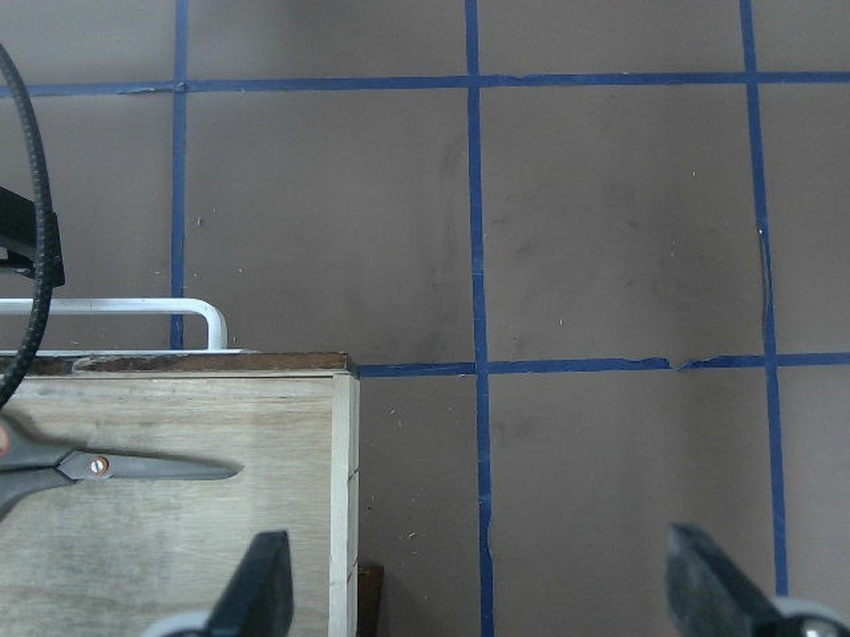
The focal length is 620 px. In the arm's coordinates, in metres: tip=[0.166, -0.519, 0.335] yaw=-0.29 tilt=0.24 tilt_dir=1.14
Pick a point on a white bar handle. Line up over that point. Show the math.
White bar handle: pixel (96, 304)
Going straight down, the gripper lands at: (433, 446)
Offset right in the picture ≈ -0.195 m
Offset up in the picture ≈ 0.095 m
Picture right, in the arm's axes = (cos(yaw), sin(yaw)) = (cos(-0.29), sin(-0.29)) = (0.958, -0.286)
Picture up, in the arm's axes = (-sin(yaw), cos(yaw)) = (0.286, 0.958)
Move = offset right × picture right + offset up × picture up = -0.195 × (0.958, -0.286) + 0.095 × (0.286, 0.958) = (-0.160, 0.147) m
New position = tip + move = (0.166, -0.519) + (-0.160, 0.147) = (0.006, -0.372) m
Distance to move = √((-0.160)² + 0.147²) = 0.217 m
Lined up before moving (within 0.02 m)? 0.217 ≥ 0.02, so no
